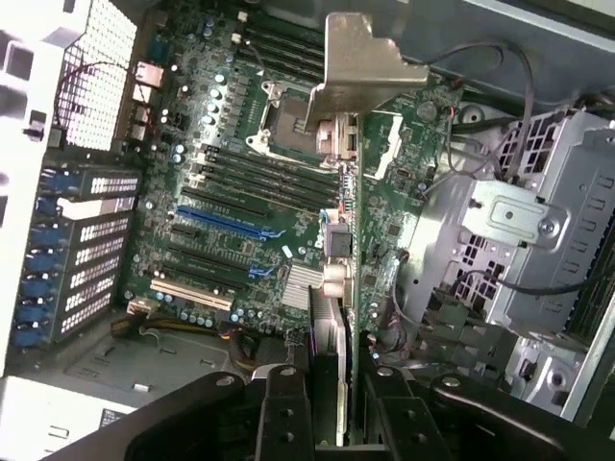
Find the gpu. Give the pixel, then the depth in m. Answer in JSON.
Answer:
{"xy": [348, 250], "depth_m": 0.128}

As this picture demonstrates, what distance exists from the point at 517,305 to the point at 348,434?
272 mm

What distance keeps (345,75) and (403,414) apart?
78mm

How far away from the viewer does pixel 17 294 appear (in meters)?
0.254

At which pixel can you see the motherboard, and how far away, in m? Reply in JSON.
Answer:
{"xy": [239, 163], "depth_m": 0.385}

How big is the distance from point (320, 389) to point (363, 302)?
0.980 ft

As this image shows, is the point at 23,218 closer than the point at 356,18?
No

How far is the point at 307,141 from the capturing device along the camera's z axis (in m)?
0.383

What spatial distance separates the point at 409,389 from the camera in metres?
0.101

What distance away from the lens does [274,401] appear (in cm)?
8.9

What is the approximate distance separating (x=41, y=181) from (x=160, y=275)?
161 mm

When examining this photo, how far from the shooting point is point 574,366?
11.39 inches

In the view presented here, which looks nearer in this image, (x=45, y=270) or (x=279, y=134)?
(x=45, y=270)

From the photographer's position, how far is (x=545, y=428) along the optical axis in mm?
81

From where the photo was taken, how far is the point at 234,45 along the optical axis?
364 mm

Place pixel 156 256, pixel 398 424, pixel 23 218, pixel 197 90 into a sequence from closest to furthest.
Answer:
pixel 398 424 → pixel 23 218 → pixel 197 90 → pixel 156 256

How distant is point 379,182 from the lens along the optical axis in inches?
15.45

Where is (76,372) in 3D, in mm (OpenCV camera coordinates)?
(-178, 106, 289)

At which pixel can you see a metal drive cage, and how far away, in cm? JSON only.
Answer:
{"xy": [538, 239], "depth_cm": 32.2}

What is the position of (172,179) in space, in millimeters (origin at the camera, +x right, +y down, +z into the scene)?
(-138, -58, 389)
